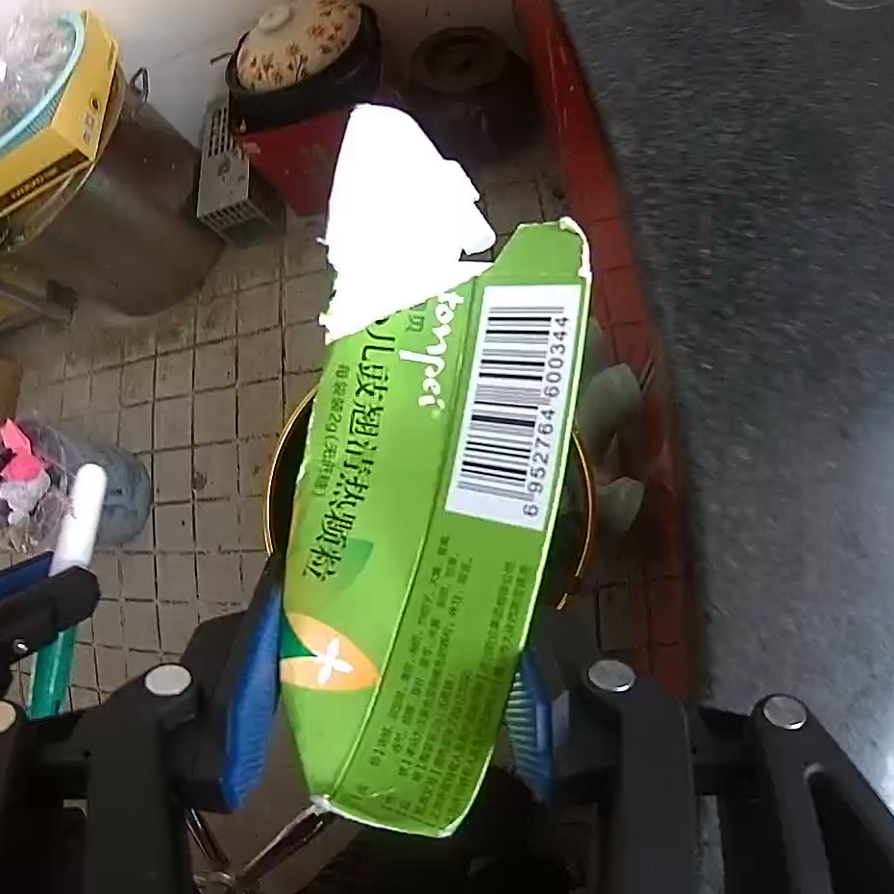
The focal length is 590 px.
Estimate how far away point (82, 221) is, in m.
0.862
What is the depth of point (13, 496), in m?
0.900
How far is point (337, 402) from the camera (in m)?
0.113
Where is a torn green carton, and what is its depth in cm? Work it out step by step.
Position in the image: (442, 411)
Edge pixels: (296, 490), (549, 537)
Span in the image = sqrt((549 - 296)^2 + (537 - 490)^2) = 257 px
Actual span ≈ 4.8 cm
Distance = focal length * actual span / span in the image = 590 * 4.8 / 257 = 11.0 cm
